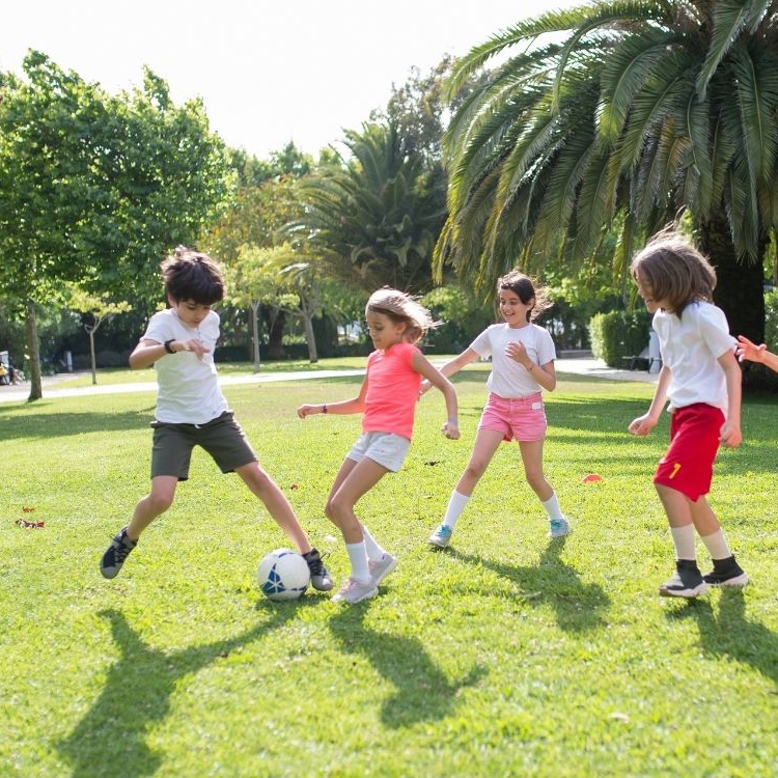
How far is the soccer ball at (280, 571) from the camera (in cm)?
478.5
